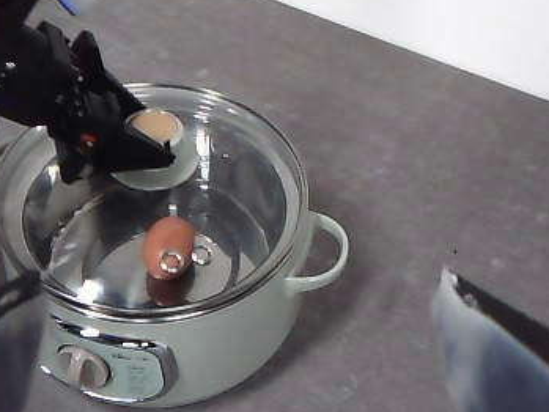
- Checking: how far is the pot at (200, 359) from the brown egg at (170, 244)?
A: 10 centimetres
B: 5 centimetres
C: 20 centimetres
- A
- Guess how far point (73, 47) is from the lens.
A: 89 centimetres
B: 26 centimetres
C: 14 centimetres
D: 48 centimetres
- D
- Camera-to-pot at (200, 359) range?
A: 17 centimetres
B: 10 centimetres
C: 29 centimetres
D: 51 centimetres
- D
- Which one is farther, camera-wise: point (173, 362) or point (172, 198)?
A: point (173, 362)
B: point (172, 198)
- B
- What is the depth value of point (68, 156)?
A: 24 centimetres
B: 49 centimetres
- B
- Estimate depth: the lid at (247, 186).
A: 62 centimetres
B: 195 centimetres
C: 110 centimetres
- A
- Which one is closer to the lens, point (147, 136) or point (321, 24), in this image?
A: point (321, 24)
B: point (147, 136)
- B
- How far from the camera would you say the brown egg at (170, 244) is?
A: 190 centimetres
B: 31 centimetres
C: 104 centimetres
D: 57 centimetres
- D
